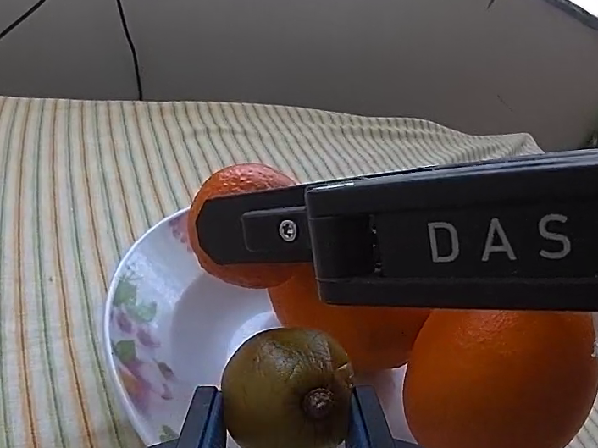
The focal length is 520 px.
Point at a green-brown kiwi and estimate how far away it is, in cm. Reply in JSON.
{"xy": [287, 403], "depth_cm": 11.0}
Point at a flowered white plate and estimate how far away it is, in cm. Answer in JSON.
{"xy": [161, 316], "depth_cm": 17.9}
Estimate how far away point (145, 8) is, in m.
0.432
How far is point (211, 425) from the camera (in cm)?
10.6
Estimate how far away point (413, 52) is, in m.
0.567
